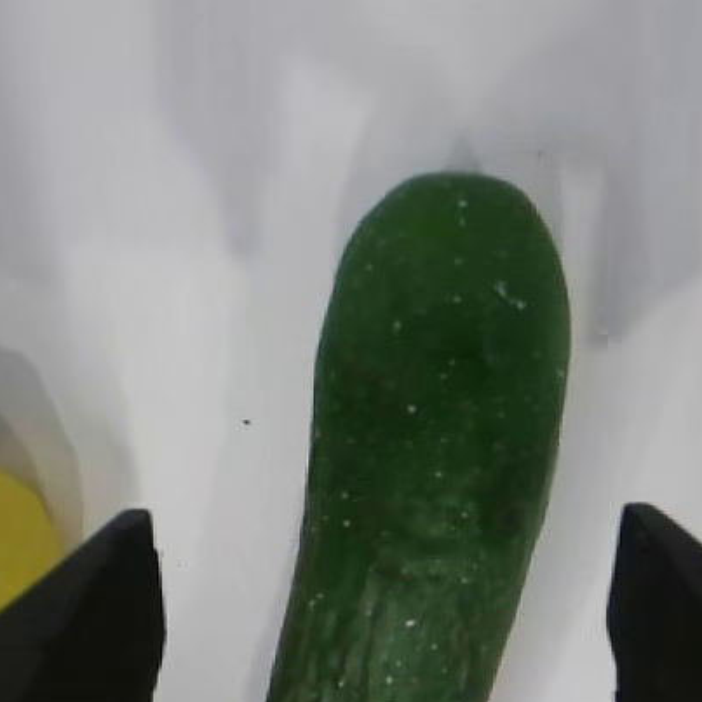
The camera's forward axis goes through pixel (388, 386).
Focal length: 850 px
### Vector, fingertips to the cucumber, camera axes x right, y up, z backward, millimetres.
[8, 4, -14]

